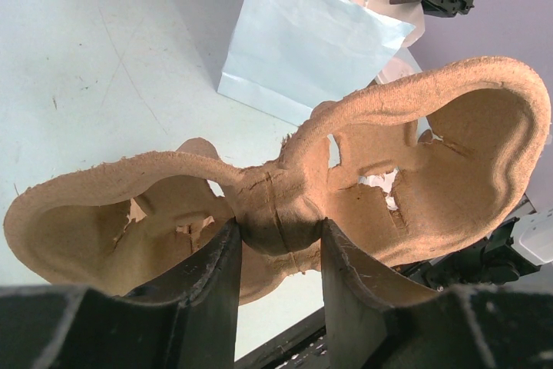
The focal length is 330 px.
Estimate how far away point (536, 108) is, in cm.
11.5
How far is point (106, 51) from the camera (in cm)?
53.1
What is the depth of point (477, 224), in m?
0.156
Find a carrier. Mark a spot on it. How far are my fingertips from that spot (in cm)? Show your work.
Where the fingertips would meet: at (282, 225), depth ≈ 14.9 cm
Carrier: at (450, 169), depth ≈ 15.7 cm
Forward = object depth − fingertip depth = 15.7 − 14.9 = 0.8 cm
Right of the fingertips ≈ 8.0 cm
Down from the fingertips ≈ -2.6 cm
Total distance = √(forward² + right² + down²) = √(0.8² + 8.0² + (-2.6)²) = 8.4 cm
